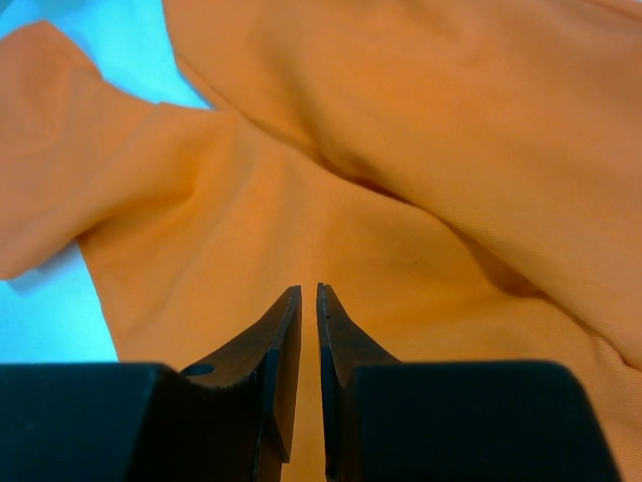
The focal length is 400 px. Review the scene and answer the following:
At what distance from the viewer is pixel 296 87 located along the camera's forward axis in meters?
0.29

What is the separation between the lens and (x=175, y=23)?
15.45 inches

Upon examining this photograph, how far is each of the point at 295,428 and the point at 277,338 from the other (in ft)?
0.49

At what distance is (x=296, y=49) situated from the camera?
0.30 meters

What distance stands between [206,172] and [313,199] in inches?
4.78

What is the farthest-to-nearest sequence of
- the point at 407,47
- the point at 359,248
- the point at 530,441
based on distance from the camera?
the point at 407,47 > the point at 359,248 > the point at 530,441

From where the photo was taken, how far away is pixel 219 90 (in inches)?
13.38

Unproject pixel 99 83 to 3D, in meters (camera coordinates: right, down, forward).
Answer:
(-0.219, -0.157, 0.385)

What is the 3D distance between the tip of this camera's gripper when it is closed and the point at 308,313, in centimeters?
7.3

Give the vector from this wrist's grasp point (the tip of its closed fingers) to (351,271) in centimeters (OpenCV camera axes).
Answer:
(2.1, -0.4, 7.2)

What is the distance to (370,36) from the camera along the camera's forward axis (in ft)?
0.95

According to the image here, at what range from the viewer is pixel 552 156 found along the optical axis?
9.35 inches

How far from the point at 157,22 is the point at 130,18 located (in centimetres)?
4.4

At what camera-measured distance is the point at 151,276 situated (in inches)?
11.83

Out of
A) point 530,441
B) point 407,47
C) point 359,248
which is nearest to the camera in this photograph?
point 530,441

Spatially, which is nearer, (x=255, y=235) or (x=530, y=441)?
(x=530, y=441)

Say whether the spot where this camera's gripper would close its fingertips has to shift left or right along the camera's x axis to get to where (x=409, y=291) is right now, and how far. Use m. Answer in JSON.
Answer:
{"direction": "right", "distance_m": 0.053}

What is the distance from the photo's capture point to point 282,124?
0.30m

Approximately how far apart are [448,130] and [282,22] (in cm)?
18.1

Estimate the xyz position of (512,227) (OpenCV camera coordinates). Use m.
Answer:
(0.105, -0.009, 0.219)

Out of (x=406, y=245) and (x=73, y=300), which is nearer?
(x=406, y=245)

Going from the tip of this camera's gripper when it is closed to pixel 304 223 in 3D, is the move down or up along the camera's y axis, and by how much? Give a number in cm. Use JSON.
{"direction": "up", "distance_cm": 3.0}

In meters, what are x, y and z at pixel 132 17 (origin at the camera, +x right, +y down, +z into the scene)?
(-0.209, -0.249, 0.431)

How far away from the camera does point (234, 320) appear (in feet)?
0.81

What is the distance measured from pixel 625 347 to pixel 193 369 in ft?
0.64

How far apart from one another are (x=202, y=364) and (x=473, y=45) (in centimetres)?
28.4
